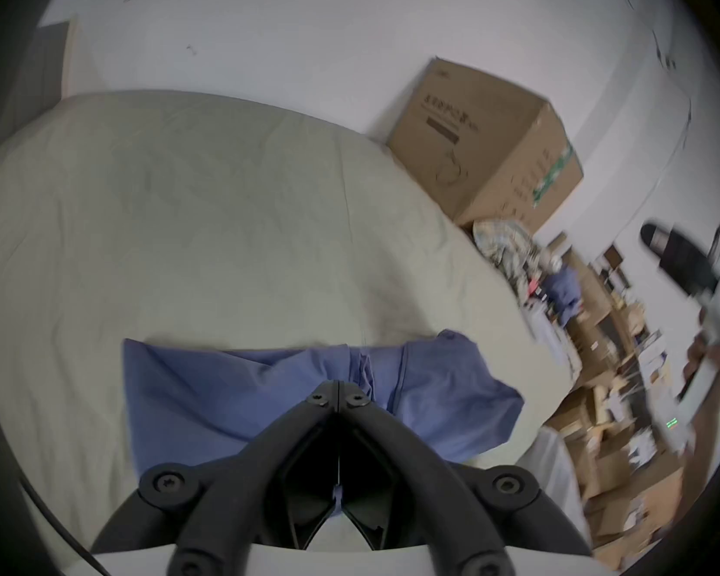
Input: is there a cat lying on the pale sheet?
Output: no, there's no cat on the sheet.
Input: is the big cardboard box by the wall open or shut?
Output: it looks shut
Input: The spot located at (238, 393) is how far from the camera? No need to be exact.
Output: I'd estimate 169 millimetres.
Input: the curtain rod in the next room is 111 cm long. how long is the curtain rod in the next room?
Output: 111 cm
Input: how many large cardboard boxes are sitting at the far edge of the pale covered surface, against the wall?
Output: just one
